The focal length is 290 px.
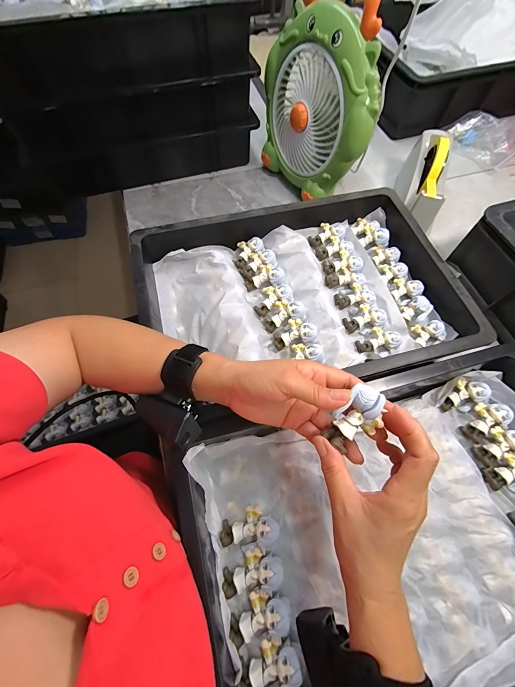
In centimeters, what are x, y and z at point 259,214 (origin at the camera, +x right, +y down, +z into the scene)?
(0.4, -20.6, 46.0)

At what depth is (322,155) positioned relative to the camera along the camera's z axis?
0.508 metres

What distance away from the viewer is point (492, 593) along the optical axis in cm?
31.3

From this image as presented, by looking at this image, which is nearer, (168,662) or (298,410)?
(168,662)

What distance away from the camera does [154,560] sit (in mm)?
221

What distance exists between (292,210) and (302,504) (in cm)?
42.3

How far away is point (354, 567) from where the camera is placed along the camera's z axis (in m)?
0.219

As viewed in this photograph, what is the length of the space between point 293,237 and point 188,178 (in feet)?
1.122

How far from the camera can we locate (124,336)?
0.299 meters

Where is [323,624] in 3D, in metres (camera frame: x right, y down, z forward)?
(0.059, 0.249, 0.255)

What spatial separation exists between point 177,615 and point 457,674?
29.2cm

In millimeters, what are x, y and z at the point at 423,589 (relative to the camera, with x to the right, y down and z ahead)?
(182, 269, 315)

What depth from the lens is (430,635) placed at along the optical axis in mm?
296

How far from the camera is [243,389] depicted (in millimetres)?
253

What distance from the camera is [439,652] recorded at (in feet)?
0.948

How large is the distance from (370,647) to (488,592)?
209mm

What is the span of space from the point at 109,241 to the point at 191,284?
189.3 centimetres

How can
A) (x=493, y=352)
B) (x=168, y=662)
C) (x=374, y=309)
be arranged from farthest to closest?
(x=374, y=309), (x=493, y=352), (x=168, y=662)

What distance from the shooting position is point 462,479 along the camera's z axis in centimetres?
35.3

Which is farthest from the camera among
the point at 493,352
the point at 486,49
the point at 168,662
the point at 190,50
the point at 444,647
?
the point at 486,49

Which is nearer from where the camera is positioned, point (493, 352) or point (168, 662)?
point (168, 662)

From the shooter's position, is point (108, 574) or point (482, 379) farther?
point (482, 379)

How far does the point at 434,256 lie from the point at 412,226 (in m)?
0.063
